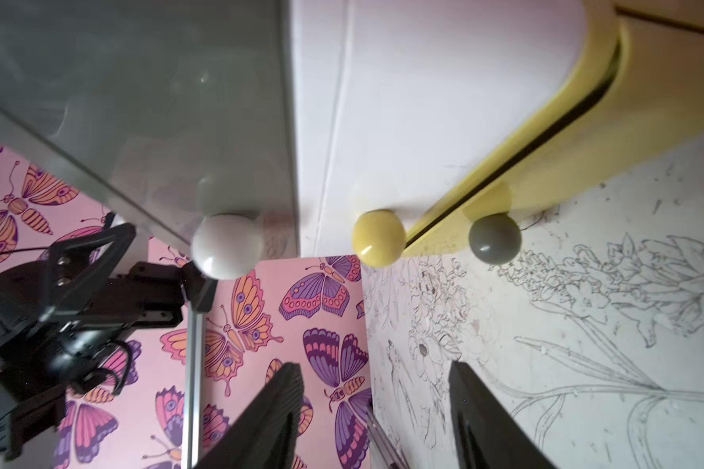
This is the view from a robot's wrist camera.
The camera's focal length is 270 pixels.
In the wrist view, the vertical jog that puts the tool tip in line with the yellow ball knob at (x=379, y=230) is 2.7 cm up.
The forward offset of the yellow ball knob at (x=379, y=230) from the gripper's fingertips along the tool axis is 5.5 cm.
